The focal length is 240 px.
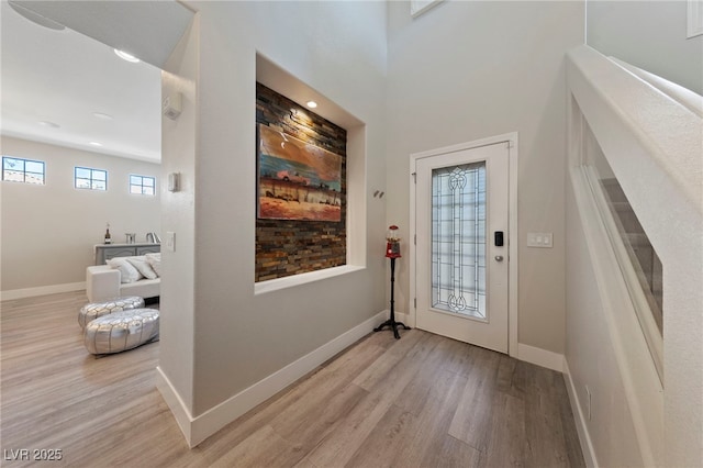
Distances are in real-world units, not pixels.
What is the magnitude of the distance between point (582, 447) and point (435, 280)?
1.68 meters

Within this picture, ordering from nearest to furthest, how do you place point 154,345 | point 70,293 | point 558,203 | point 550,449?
point 550,449 < point 558,203 < point 154,345 < point 70,293

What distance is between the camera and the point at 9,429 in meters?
1.50

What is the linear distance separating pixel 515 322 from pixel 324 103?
2.91 m

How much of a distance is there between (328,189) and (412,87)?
1754 millimetres

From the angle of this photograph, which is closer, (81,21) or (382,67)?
(81,21)

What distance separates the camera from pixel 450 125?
107 inches

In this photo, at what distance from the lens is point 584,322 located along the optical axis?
1383 millimetres

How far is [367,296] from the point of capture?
2.88 metres

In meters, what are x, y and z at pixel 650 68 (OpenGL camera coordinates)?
(3.01, 1.66, -2.37)

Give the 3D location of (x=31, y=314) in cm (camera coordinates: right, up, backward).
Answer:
(-465, -117, -343)

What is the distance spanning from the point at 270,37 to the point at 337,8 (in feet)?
3.83

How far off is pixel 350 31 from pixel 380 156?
1384 millimetres

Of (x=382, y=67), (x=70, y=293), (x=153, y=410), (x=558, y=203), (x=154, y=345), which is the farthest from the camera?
(x=70, y=293)

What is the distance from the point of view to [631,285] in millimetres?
968

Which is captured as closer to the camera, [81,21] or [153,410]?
[81,21]

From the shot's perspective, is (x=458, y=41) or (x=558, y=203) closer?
(x=558, y=203)

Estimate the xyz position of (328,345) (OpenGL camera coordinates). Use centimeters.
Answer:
(-22, -110, -232)

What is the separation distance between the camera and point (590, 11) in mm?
2514

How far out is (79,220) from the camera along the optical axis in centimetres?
507

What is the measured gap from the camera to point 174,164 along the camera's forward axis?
165cm

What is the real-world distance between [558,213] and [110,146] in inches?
304

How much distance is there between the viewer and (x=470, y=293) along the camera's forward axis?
8.59 feet
